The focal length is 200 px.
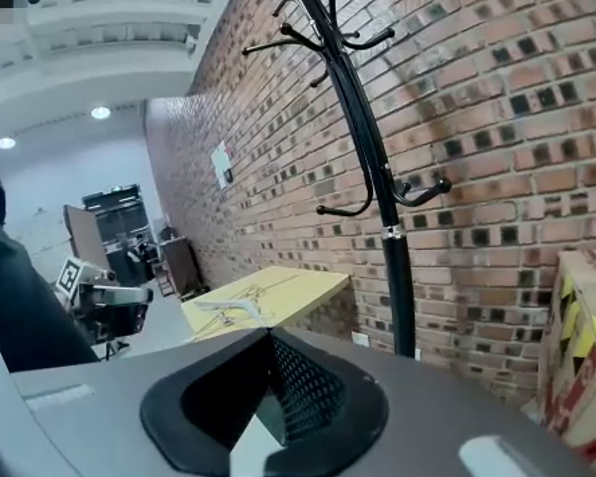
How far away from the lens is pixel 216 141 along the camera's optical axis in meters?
1.40

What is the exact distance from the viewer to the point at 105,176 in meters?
4.37

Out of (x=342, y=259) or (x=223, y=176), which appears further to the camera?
(x=223, y=176)

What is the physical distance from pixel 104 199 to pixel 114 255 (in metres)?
1.80

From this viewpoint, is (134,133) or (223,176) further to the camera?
(134,133)

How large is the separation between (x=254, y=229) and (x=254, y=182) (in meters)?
0.33

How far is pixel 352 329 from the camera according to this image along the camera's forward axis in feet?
3.08

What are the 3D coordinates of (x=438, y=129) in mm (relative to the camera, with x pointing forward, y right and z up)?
(460, 390, 287)

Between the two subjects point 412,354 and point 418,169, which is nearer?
point 412,354

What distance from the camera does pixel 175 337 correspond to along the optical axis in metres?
1.98

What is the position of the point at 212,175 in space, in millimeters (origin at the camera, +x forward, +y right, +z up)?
(1632, -749, 562)

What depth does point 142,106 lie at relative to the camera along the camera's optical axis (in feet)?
14.63

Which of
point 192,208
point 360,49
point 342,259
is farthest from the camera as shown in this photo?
point 192,208

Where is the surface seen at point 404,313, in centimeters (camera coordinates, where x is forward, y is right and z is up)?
(40.2, 22.9, -16.0)

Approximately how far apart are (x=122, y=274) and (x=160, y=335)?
14.440 ft

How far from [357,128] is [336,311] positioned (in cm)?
85.6

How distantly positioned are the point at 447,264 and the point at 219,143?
1.56 m

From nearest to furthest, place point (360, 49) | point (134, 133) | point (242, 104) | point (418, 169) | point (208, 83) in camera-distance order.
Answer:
1. point (360, 49)
2. point (418, 169)
3. point (242, 104)
4. point (208, 83)
5. point (134, 133)

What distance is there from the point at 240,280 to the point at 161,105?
3.46 meters

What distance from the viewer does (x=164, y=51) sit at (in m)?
1.17

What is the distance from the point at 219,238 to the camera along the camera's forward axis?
6.376ft

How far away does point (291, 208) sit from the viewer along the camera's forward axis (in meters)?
1.01

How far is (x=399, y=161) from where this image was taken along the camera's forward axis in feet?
1.88
